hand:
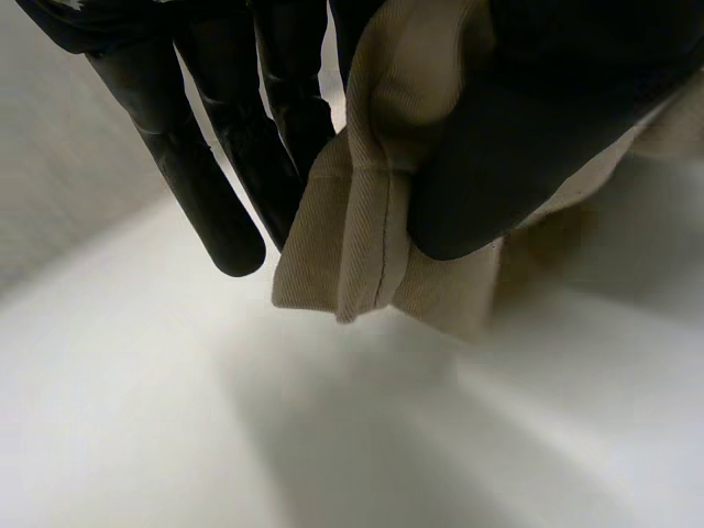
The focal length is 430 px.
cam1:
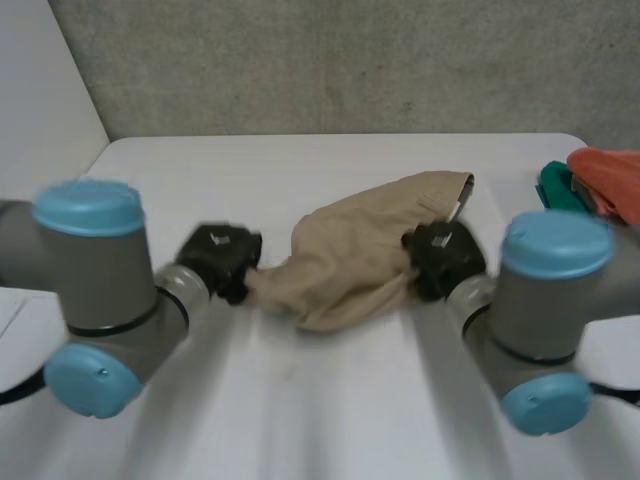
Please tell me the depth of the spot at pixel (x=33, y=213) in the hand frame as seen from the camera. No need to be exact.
0.53 m.
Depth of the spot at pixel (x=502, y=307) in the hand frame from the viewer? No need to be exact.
0.20 m.
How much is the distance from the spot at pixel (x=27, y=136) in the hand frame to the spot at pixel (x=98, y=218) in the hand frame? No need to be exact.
0.12 m.
